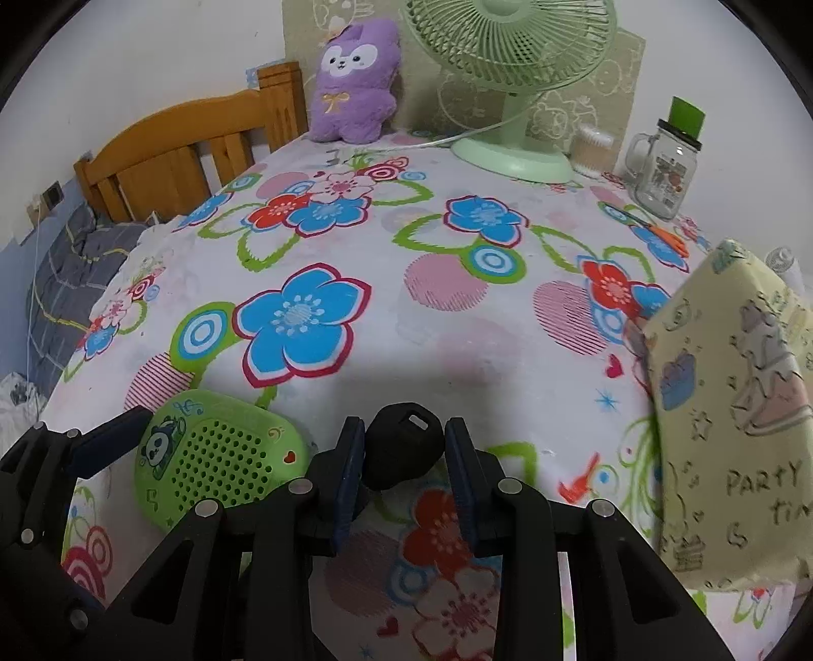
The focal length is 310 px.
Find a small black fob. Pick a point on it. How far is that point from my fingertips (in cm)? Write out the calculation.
Where the fingertips would meet: pixel (406, 434), depth ≈ 12.9 cm
Small black fob: pixel (401, 449), depth ≈ 11.4 cm
Forward = object depth - fingertip depth = 11.4 - 12.9 = -1.5 cm
Right of the fingertips ≈ -0.2 cm
Down from the fingertips ≈ 0.2 cm
Total distance = sqrt(forward^2 + right^2 + down^2) = sqrt((-1.5)^2 + (-0.2)^2 + 0.2^2) = 1.5 cm
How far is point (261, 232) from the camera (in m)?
0.23
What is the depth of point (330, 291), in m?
0.19
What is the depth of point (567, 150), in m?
0.39
